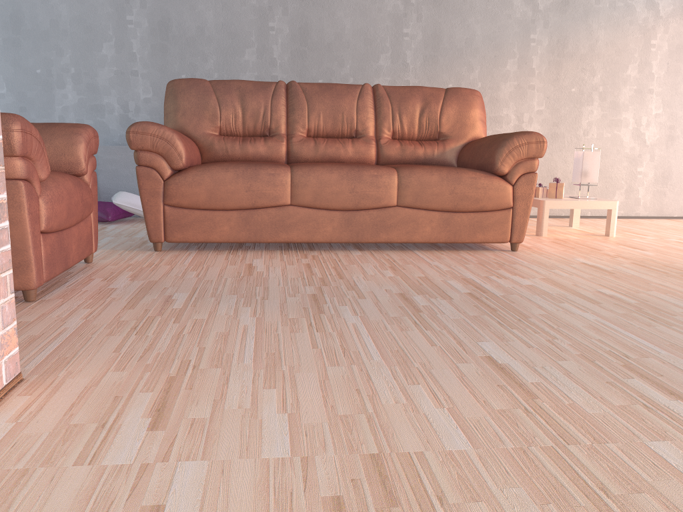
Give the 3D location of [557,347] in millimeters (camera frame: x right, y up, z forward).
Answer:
(603, -254, 1652)

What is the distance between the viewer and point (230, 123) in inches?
143

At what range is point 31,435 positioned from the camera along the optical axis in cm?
109

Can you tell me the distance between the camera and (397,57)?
185 inches

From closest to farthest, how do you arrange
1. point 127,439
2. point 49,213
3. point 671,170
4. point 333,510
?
1. point 333,510
2. point 127,439
3. point 49,213
4. point 671,170

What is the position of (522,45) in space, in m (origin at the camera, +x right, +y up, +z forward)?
(1.47, 1.71, 4.80)

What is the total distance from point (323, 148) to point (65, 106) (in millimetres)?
2197

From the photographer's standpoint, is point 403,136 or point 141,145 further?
point 403,136

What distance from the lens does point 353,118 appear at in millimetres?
3699

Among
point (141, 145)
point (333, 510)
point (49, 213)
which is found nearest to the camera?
point (333, 510)

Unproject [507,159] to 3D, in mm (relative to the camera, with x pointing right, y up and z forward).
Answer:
(880, 515, 3140)

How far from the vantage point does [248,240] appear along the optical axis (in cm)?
306

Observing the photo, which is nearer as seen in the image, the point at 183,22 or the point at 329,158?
the point at 329,158

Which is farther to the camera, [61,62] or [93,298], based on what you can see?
[61,62]

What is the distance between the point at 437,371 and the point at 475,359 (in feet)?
0.46

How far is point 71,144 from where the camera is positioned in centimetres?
248

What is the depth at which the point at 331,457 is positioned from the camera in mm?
1031

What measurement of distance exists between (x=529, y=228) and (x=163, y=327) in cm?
323

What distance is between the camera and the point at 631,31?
16.0 feet

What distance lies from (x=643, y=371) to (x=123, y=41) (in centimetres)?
424

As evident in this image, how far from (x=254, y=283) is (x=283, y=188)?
80cm

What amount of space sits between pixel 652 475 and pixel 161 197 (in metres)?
2.53

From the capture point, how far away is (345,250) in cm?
320
